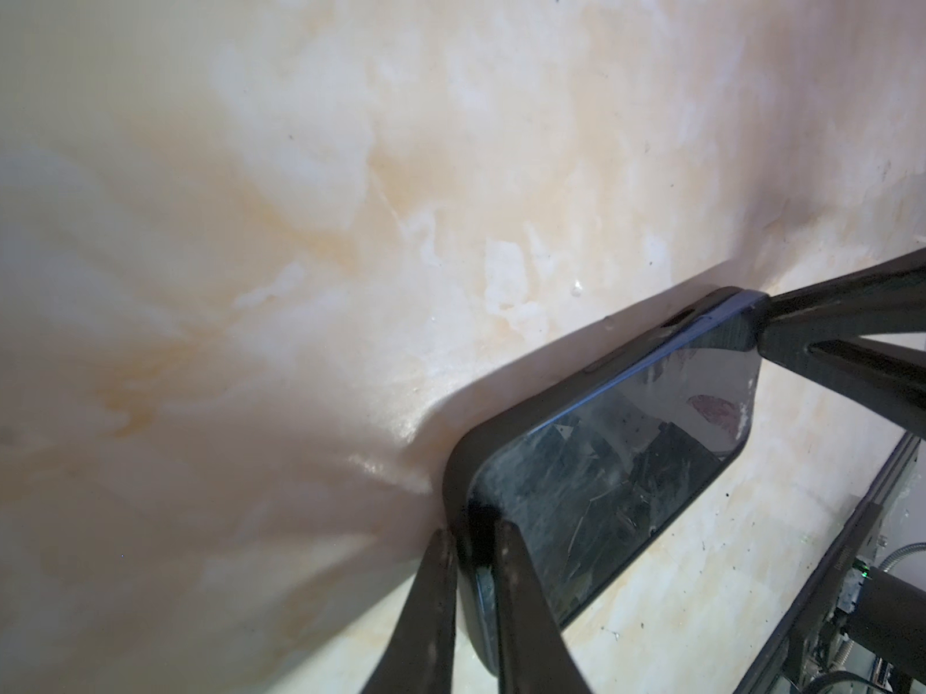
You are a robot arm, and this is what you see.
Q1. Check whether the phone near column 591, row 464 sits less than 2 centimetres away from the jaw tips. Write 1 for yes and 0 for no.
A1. 0

